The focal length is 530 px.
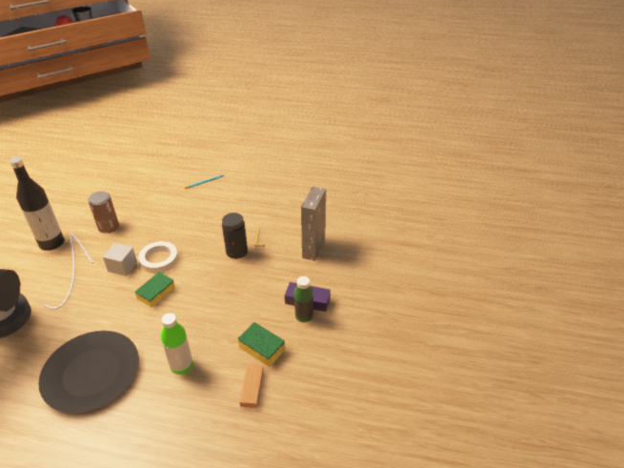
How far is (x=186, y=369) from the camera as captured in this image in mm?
1259

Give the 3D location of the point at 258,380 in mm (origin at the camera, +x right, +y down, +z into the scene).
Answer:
(-123, 339, 1227)

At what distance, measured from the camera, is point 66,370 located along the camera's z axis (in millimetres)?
1267

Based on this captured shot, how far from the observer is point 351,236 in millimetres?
1629

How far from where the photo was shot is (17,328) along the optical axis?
1354 millimetres

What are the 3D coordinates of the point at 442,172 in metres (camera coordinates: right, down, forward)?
(0.464, -0.221, 1.886)

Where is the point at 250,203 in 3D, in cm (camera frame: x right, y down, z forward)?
(-20.5, -10.2, 175.4)

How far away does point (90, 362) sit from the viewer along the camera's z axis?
1.28 metres

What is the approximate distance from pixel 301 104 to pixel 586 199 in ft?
3.83

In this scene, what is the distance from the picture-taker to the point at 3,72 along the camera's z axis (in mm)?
2007

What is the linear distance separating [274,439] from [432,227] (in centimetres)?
83.3

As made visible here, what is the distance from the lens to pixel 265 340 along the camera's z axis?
1.29 meters

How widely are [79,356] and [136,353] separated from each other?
144mm

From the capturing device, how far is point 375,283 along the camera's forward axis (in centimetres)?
148.2

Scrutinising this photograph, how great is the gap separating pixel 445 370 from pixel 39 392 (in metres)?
0.94

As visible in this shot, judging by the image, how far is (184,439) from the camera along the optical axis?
44.93 inches

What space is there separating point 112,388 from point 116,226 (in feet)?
1.93
